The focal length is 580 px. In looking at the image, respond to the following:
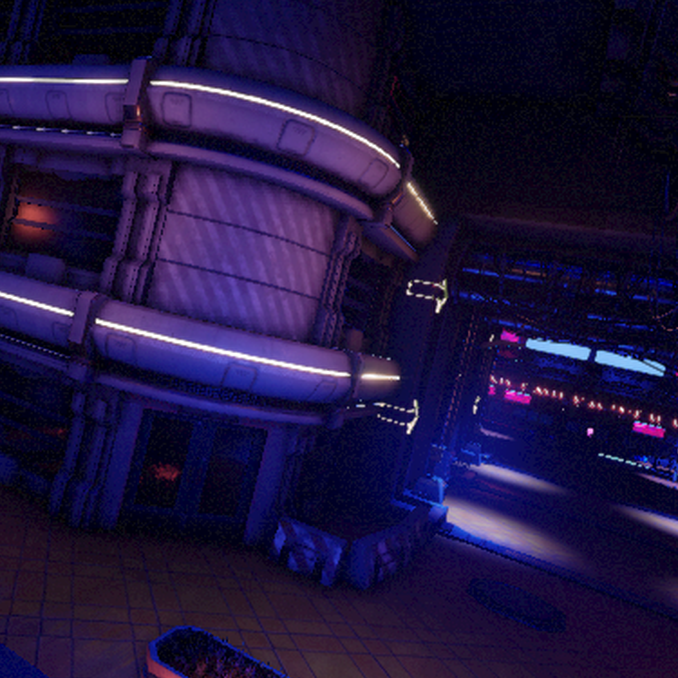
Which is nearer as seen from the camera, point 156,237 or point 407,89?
point 156,237

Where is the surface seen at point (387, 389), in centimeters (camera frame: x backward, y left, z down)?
(-1662, -124, 139)

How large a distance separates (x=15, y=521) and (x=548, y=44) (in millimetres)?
15631

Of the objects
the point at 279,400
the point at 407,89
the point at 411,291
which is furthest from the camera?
the point at 411,291

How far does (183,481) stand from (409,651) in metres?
5.36

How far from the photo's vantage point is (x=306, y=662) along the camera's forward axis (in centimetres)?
908

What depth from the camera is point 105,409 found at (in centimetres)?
1112

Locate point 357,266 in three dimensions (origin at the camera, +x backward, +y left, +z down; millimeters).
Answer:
(-15691, -381, -1955)

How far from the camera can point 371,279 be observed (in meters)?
17.1

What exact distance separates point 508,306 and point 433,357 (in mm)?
3061

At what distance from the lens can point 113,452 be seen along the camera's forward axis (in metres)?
11.4

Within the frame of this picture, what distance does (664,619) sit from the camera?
1614cm

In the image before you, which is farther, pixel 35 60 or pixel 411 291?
pixel 411 291

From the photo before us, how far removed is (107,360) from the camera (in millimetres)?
10808

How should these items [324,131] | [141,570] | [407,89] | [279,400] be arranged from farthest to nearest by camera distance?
[407,89]
[279,400]
[324,131]
[141,570]

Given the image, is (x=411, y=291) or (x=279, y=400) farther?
(x=411, y=291)

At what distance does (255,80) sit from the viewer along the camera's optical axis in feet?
34.9

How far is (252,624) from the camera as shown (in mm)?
9660

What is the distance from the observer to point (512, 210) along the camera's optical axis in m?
16.9

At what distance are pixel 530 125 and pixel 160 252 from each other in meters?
11.4

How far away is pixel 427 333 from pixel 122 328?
994cm

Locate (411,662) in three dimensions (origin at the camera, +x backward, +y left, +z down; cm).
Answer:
(-1009, -111, 536)

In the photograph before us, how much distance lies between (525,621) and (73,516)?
9.74 meters
